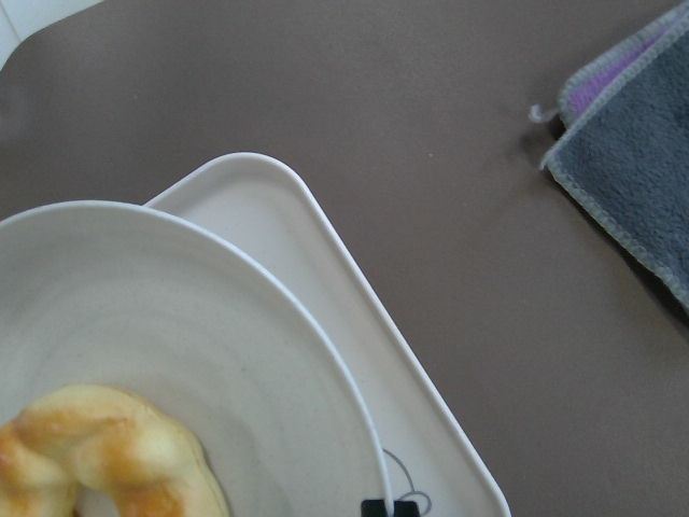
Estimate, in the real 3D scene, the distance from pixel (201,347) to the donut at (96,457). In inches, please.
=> about 1.9 inches
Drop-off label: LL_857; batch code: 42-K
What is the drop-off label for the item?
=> The drop-off label is LL_857.
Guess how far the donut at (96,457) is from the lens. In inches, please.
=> about 6.4 inches
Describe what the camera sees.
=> A golden, ring-shaped piece of bread or pastry sits in a pale round dish, which rests over a light rectangular tray with rounded corners. A folded grey cloth with a purple layer lies at the upper right. Everything is on a plain brown surface.
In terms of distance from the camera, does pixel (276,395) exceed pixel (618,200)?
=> no
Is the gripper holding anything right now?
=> Nothing that can be seen.
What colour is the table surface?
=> Brown.
